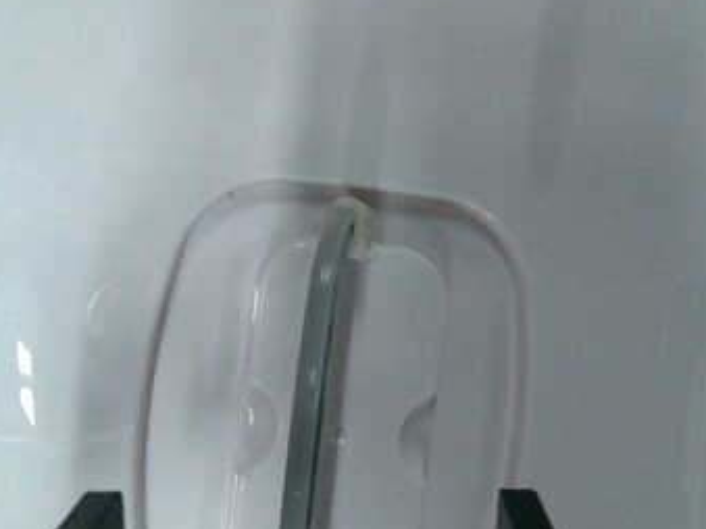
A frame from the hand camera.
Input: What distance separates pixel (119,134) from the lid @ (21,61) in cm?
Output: 2.6
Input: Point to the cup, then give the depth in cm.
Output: No cup visible.
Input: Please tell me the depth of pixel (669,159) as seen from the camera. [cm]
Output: 21.0
